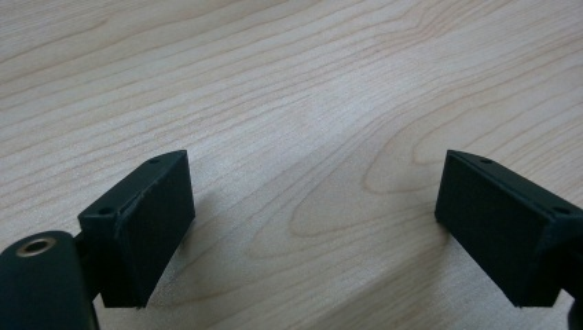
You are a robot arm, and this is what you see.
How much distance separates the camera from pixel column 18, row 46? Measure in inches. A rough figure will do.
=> ~5 inches
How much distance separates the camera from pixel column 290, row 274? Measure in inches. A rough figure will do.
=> ~4 inches
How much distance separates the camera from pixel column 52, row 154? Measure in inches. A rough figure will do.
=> ~4 inches
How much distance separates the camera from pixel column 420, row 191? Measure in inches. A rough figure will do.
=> ~4 inches
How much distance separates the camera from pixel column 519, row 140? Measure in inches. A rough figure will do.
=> ~5 inches
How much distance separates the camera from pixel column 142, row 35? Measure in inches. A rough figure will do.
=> ~5 inches
